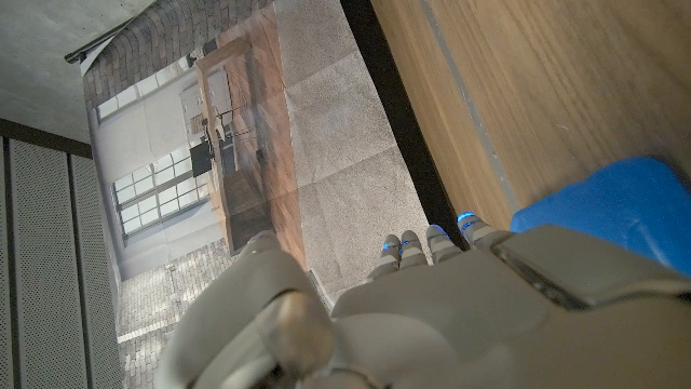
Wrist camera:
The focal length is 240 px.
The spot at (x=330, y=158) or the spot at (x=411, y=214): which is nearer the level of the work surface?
The spot at (x=411, y=214)

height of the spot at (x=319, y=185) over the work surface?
24.4 centimeters

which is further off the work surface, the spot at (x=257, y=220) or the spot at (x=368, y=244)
The spot at (x=257, y=220)

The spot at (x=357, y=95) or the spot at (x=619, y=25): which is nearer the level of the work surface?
The spot at (x=619, y=25)

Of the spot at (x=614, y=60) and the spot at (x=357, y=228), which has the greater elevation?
The spot at (x=357, y=228)

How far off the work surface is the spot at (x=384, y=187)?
11.5 centimeters

